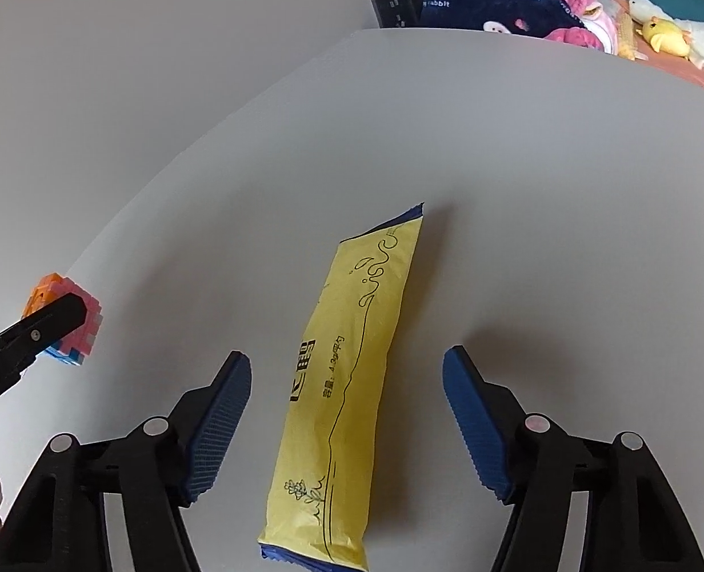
Of the yellow wrapper at (346, 386) and pixel (251, 238), the lower depth value goes to the yellow wrapper at (346, 386).
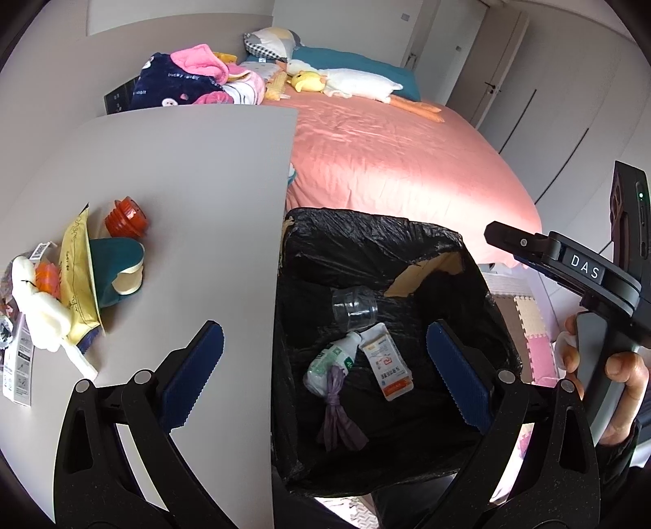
Of the knotted purple plastic bag at (338, 411) and pixel (506, 336), the lower depth value goes to pixel (506, 336).
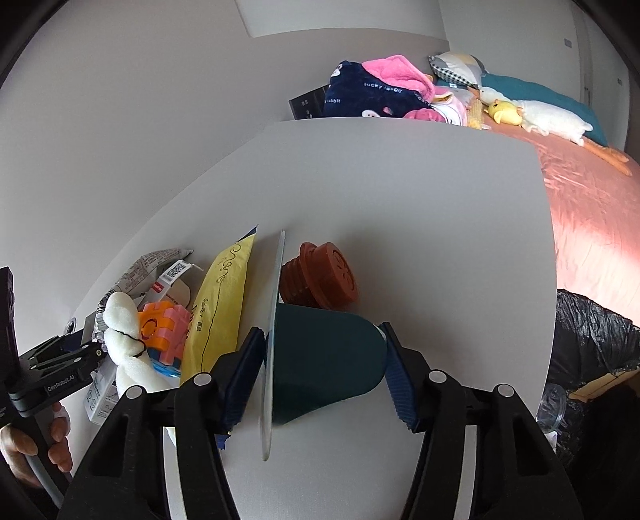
Of the dark green cup at (326, 360) and pixel (469, 389), the lower depth value goes to pixel (469, 389).
